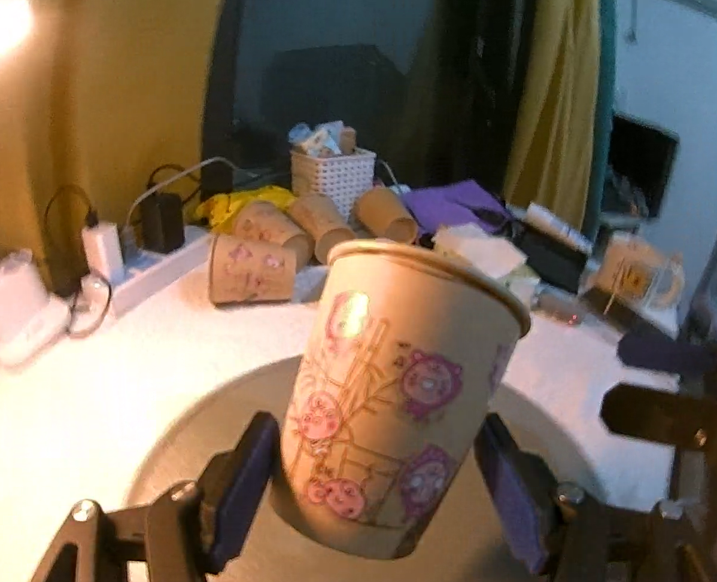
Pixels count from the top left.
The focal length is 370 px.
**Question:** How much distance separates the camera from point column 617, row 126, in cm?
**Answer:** 134.6

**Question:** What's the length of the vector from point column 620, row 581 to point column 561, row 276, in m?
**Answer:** 0.387

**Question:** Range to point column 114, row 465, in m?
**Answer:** 0.182

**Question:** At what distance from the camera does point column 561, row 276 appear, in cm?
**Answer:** 43.8

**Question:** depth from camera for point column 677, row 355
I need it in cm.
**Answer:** 13.6

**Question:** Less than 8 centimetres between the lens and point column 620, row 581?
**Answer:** no

